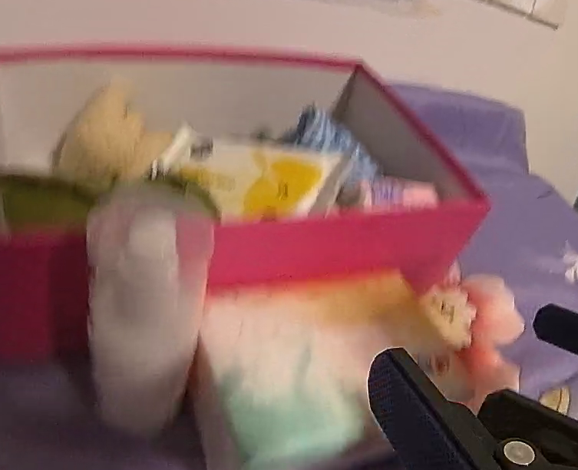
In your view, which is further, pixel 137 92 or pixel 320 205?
pixel 137 92

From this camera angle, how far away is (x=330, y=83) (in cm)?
37.6

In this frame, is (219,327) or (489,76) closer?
(219,327)

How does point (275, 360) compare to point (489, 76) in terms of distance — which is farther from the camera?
point (489, 76)

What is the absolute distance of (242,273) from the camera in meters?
0.219

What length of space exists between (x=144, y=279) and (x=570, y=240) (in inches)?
18.60

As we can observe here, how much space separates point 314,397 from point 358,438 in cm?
2.8

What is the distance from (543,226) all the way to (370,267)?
311 millimetres

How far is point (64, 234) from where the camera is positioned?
0.541ft

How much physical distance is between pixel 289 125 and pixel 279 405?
265 mm

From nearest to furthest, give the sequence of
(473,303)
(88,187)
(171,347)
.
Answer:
(171,347) < (88,187) < (473,303)

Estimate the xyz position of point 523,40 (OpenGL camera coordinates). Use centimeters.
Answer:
(33.0, 24.6, -53.9)

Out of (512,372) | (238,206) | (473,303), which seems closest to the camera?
(238,206)

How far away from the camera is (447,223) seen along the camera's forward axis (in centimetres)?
26.3

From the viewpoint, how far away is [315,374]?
0.623 ft

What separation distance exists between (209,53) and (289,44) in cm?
14.3

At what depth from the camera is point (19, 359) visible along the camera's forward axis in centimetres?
20.7

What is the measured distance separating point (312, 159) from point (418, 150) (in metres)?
0.088

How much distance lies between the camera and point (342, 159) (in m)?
0.300

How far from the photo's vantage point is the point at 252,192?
26.5 cm

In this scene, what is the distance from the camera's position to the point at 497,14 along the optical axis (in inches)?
19.58

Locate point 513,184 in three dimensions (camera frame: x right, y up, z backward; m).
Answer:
(0.276, 0.056, -0.523)

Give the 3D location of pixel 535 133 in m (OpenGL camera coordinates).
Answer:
(0.402, 0.151, -0.669)
